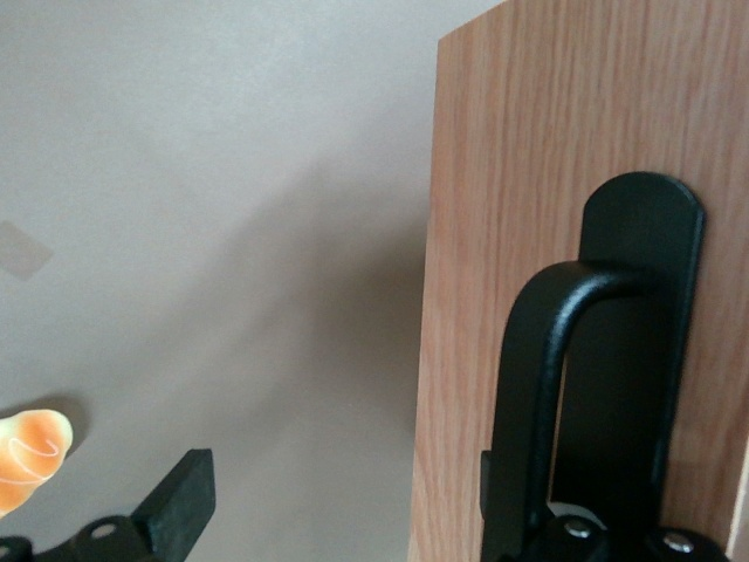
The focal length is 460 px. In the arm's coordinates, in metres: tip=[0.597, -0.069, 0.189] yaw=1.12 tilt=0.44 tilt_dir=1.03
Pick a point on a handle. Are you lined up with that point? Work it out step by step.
Handle: pixel (544, 386)
Going straight down, the gripper lands at: (250, 313)
Gap right in the picture ≈ 0.017 m
Gap up in the picture ≈ 0.045 m, ignoring height (the point only appears below the landing spot because of the viewpoint)
Picture right, in the arm's axes = (cos(yaw), sin(yaw)) = (cos(1.12), sin(1.12)) = (0.436, 0.900)
Picture up, in the arm's axes = (-sin(yaw), cos(yaw)) = (-0.900, 0.436)
Move = gap right · picture right + gap up · picture up = 0.017 · (0.436, 0.900) + 0.045 · (-0.900, 0.436) = (-0.033, 0.035) m
Goal = tip + move = (0.597, -0.069) + (-0.033, 0.035) = (0.564, -0.034) m
Distance to move = √((-0.033)² + 0.035²) = 0.048 m
Lined up (within 0.02 m)? 0.048 ≥ 0.02, so no
